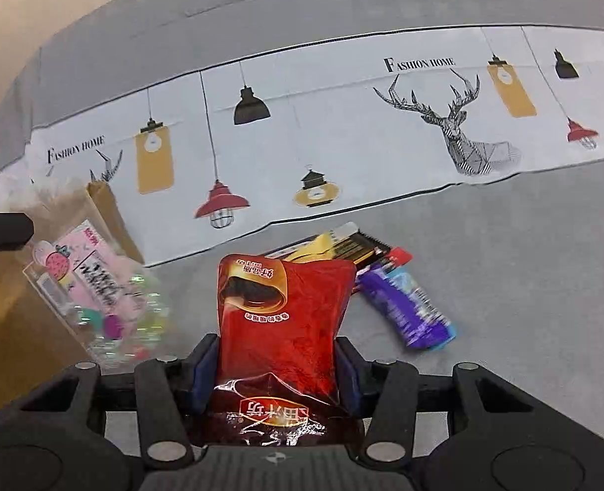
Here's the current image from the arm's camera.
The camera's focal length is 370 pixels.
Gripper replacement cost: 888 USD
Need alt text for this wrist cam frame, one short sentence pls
A robot gripper holds a packaged item above a grey surface with other packets nearby.
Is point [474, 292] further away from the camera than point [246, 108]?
No
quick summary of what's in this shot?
A black gripper is around a glossy red packet, with a purple wrapper, other small packages and a brown paper bag on a grey cloth that has a white printed band.
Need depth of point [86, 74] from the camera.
57.5 cm
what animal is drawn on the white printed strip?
A deer with antlers
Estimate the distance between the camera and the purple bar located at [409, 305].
29.4 cm
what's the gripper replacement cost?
The gripper replacement cost is 888 USD.
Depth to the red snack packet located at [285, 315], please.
12.4 cm
